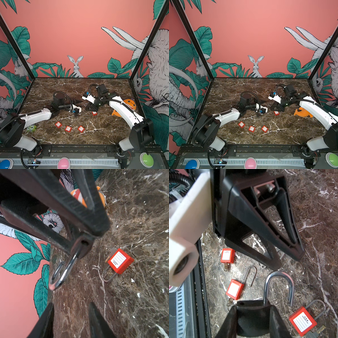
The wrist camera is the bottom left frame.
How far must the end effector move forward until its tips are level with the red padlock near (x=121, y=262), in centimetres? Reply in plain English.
Counting only the direction the gripper points, the red padlock near (x=121, y=262) is ahead of the jaw tips by 12.7cm.
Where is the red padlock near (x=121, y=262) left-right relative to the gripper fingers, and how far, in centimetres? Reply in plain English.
The lateral offset of the red padlock near (x=121, y=262) from the gripper fingertips is 12.1cm to the right.
